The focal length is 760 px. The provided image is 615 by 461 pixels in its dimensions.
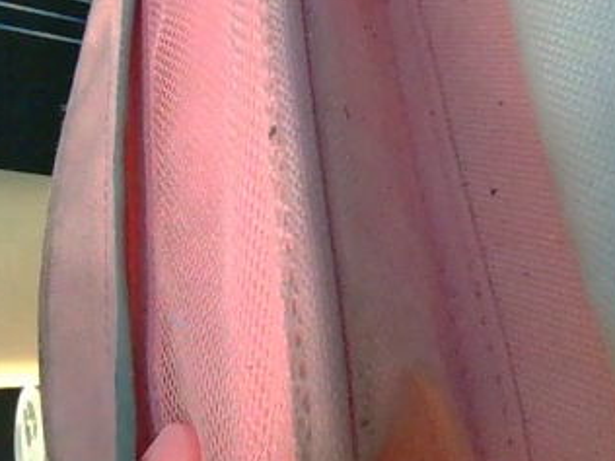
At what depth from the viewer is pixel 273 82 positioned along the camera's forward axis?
0.096 m

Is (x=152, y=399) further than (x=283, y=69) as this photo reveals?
Yes

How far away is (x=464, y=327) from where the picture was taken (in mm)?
104

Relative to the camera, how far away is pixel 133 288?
130 mm

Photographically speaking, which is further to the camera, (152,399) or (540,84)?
(152,399)

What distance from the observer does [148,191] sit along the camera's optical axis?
0.423 ft

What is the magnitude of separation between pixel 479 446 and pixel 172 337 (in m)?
0.050

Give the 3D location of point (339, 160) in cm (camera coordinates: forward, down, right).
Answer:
(9.5, -0.9, 0.4)

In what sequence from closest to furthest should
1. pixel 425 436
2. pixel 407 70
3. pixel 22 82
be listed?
pixel 425 436
pixel 407 70
pixel 22 82

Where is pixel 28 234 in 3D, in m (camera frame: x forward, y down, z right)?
(0.435, 0.002, -0.157)

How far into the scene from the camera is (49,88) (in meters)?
0.637

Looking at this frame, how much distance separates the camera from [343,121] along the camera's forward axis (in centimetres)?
9.8

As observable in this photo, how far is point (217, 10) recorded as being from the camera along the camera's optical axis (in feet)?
0.368

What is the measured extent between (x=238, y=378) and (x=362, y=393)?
0.022m

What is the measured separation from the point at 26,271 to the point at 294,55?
0.372 metres

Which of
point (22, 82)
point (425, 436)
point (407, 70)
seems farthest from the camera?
point (22, 82)

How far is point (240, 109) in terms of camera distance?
0.340 ft

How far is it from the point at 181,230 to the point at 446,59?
1.88 inches

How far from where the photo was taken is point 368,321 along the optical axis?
9.0cm

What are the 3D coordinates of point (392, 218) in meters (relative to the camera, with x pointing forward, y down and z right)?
(0.100, -0.001, 0.011)

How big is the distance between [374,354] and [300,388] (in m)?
0.011

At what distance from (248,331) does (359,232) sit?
20 millimetres

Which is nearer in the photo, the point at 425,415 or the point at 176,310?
the point at 425,415
